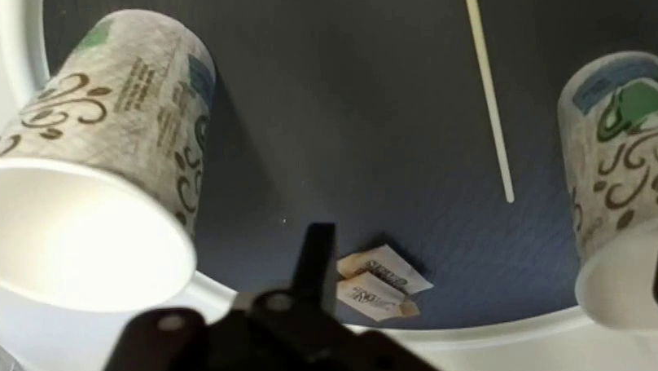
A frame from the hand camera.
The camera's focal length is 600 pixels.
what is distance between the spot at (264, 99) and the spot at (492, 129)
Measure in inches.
4.9 inches
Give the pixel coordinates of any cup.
(647, 133)
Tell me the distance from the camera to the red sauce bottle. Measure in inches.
red sauce bottle not found
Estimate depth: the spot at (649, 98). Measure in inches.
9.7 inches
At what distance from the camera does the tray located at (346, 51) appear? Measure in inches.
11.6 inches
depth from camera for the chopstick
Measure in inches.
11.2 inches
